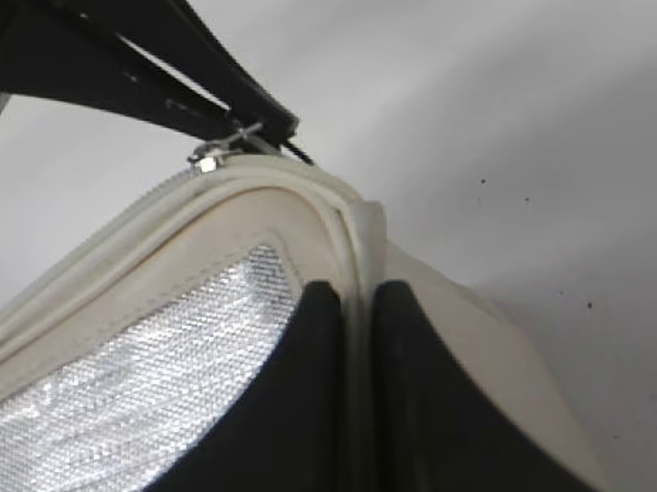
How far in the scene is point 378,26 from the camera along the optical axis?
303mm

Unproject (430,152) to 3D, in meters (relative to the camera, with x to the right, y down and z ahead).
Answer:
(0.040, -0.037, 0.274)

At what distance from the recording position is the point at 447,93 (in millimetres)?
276

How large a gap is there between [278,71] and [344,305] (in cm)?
24.1

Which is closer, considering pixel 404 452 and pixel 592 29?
pixel 404 452

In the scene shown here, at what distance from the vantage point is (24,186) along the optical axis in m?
0.410

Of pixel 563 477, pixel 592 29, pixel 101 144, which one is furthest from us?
pixel 101 144

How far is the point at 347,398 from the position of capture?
0.098 meters

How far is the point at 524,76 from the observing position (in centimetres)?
26.0

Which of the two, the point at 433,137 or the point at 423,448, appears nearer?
the point at 423,448

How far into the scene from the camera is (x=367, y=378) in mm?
101

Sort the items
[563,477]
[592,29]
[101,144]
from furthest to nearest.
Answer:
[101,144] → [592,29] → [563,477]

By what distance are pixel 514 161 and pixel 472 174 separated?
16 millimetres

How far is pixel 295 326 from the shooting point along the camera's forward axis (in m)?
0.102

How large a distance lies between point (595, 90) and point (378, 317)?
177mm

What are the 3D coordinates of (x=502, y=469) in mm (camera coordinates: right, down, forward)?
(17, 22, 69)

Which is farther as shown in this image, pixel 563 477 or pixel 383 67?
pixel 383 67

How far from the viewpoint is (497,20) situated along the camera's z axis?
0.272m

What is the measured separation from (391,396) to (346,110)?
8.96 inches

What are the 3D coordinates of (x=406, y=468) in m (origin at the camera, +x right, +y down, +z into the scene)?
(0.008, 0.022, 0.071)

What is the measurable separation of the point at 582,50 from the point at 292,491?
0.227 metres

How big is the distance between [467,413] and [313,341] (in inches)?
0.98

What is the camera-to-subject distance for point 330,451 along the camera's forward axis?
75 millimetres
